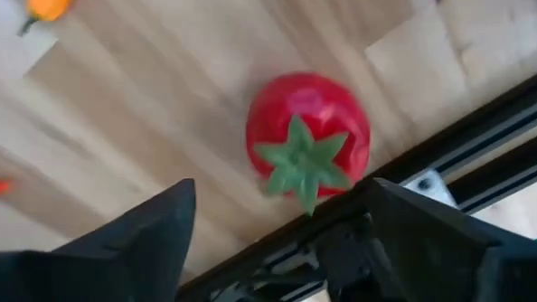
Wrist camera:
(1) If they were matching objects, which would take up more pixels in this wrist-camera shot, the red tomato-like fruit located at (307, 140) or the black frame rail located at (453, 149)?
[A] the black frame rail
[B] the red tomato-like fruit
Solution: [B]
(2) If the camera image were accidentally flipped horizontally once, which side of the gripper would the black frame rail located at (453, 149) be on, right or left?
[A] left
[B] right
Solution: [A]
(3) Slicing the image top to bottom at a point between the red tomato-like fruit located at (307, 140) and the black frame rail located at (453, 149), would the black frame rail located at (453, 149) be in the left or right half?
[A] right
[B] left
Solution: [A]
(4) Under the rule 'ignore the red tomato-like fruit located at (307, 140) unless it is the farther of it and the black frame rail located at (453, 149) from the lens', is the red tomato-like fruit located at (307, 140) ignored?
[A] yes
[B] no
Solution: [A]
